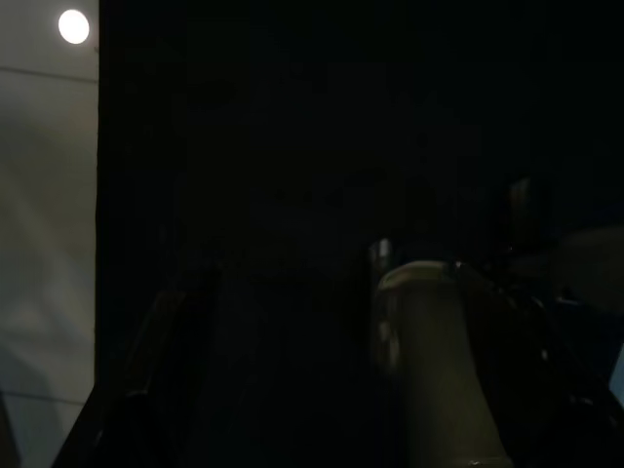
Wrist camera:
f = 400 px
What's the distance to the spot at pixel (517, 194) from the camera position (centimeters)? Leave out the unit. 58.2
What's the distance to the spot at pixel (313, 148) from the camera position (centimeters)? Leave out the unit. 58.4
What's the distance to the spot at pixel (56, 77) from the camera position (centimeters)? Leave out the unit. 58.7
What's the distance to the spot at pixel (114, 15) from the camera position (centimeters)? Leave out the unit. 55.3
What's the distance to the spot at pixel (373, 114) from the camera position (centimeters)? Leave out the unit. 57.4
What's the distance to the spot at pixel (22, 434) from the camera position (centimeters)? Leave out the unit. 82.8
